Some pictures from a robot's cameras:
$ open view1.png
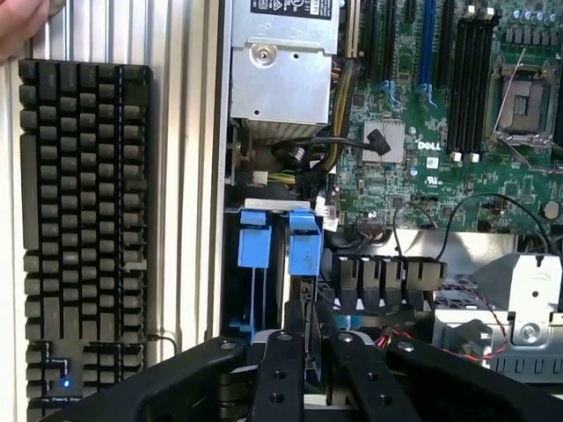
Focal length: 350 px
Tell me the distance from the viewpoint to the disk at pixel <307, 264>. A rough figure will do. approx. 24 centimeters
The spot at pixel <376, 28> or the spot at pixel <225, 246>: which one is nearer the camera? the spot at pixel <225, 246>
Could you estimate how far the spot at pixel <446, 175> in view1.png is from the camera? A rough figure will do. approx. 39 centimeters
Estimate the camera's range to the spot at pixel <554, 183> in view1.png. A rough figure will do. approx. 40 centimeters
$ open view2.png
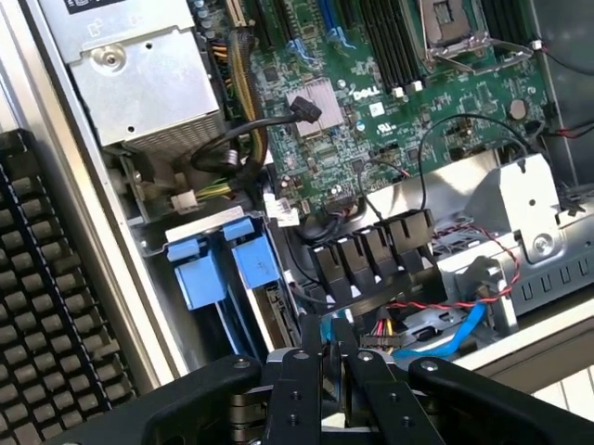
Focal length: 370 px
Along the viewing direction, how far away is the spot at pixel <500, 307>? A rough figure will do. approx. 23 centimeters
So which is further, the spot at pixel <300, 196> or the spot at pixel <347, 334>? the spot at pixel <300, 196>
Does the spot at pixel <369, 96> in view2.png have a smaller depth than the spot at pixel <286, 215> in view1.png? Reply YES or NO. NO
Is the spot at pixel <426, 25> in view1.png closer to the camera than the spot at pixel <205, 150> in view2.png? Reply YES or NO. NO
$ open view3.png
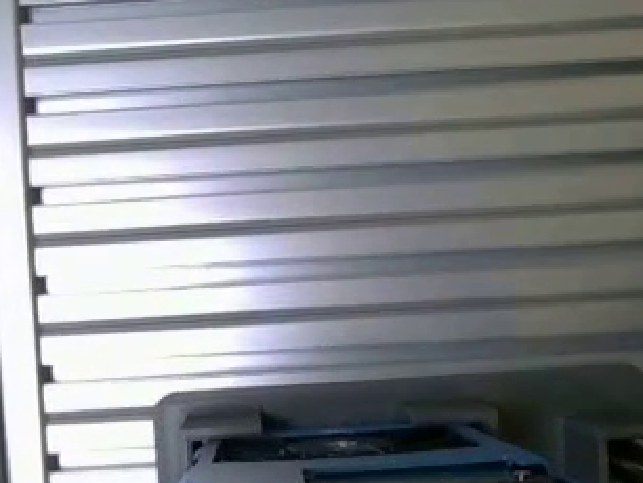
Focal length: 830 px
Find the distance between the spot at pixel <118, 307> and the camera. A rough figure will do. approx. 37 centimeters
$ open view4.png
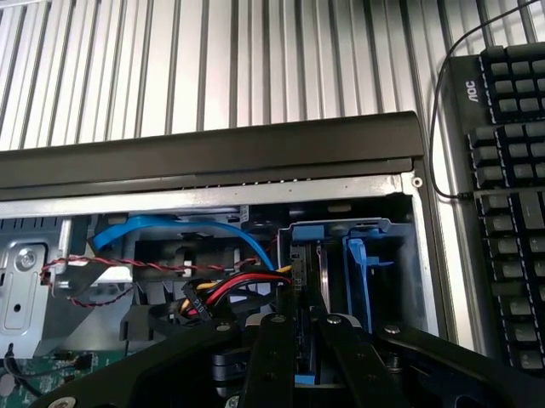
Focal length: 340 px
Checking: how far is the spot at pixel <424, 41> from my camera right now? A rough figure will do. approx. 38 centimeters
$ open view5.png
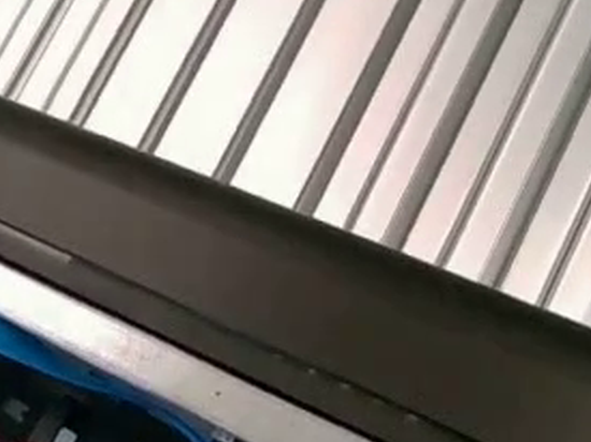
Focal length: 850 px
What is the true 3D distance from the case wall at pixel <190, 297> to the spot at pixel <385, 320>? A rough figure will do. approx. 4 centimeters
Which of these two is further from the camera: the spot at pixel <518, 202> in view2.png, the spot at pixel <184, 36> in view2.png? the spot at pixel <518, 202> in view2.png
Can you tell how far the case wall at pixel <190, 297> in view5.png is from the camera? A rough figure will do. approx. 17 centimeters
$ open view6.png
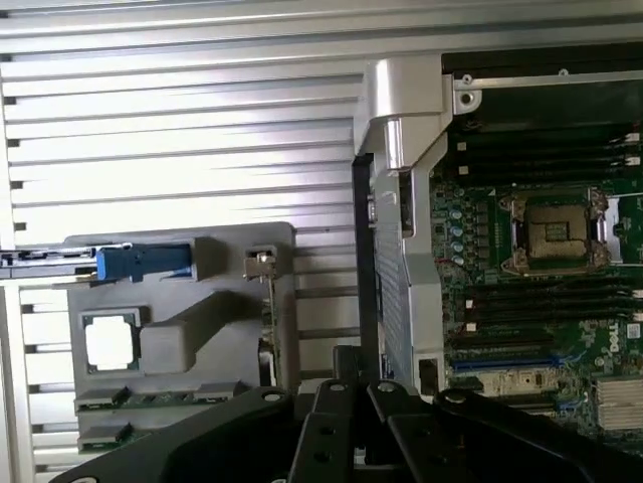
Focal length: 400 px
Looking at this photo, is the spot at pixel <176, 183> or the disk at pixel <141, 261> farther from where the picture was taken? the spot at pixel <176, 183>
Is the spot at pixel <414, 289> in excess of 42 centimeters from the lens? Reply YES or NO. NO
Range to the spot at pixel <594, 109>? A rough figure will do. approx. 29 centimeters
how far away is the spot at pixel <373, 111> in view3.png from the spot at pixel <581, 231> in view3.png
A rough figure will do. approx. 11 centimeters
